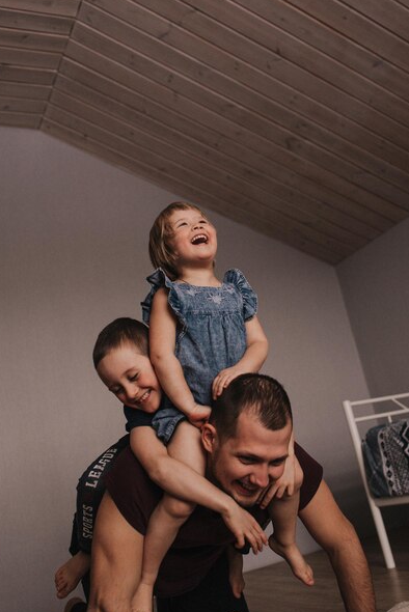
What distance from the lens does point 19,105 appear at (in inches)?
153

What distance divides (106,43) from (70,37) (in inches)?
8.7

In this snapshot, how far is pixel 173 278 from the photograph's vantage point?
171 centimetres

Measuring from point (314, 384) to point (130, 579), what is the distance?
10.3 ft

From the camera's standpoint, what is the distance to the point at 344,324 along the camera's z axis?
4.69 m

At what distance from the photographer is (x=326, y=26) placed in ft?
9.20

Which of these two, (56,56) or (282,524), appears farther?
(56,56)

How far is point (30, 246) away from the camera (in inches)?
154

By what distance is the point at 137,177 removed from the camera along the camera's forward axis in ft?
14.2

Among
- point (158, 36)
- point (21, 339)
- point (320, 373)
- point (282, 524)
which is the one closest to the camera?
point (282, 524)

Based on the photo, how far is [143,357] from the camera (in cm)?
156

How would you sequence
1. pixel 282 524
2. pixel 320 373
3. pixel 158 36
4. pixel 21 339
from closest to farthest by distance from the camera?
pixel 282 524 < pixel 158 36 < pixel 21 339 < pixel 320 373

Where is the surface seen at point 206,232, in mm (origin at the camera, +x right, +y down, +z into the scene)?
(4, -179, 1633)

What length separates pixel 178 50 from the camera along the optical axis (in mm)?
3103

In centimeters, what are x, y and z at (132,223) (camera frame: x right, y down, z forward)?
(-46, -52, 425)

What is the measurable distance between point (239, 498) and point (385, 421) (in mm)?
3427

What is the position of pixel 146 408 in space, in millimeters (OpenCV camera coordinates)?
(-134, 238, 1562)

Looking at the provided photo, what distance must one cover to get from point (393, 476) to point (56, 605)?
1816mm

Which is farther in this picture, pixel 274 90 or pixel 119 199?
pixel 119 199

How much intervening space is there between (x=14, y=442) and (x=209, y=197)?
74.9 inches

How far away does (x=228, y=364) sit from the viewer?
1.56 metres

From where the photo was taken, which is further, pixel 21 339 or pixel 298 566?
pixel 21 339

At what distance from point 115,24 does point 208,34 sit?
44 cm
